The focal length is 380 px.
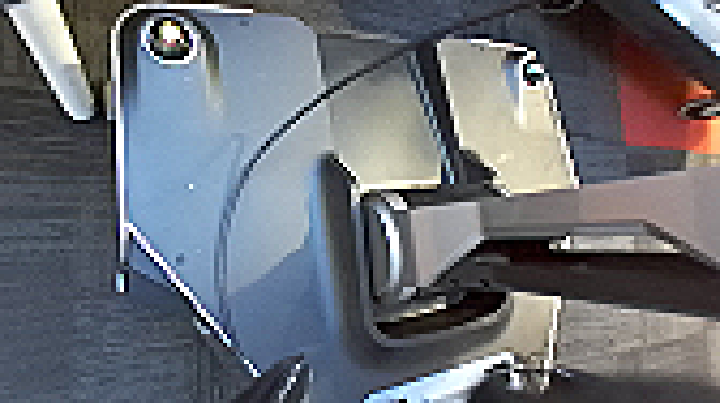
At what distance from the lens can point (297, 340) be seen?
0.40 metres

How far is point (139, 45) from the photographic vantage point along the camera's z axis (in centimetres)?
39.7

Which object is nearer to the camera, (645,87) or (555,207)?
(555,207)

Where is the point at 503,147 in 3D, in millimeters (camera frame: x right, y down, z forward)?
(226, -98, 585)

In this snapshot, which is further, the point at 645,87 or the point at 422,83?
the point at 645,87

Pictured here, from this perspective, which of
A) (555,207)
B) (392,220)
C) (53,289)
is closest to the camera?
(555,207)

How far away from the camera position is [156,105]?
395mm

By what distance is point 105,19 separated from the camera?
2.072ft

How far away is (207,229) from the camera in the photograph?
0.39 metres

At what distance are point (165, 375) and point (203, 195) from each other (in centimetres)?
37.7

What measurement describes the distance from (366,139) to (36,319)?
53.4 cm

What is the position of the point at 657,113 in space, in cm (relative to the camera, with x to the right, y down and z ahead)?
(105.9, -34.5, 133.7)

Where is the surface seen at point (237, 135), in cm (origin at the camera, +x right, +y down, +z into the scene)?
(-12.9, -8.5, 42.4)

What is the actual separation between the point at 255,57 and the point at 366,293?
0.991ft

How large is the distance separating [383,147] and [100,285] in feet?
1.56

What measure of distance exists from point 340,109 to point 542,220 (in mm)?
331

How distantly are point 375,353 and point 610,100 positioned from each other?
4.056ft

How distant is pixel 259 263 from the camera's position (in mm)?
405

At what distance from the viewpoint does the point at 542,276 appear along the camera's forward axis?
29.5 cm

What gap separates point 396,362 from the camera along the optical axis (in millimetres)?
434

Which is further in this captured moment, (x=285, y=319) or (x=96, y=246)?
(x=96, y=246)

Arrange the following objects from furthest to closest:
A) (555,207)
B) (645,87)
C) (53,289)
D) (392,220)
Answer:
(645,87)
(53,289)
(392,220)
(555,207)

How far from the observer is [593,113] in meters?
1.18
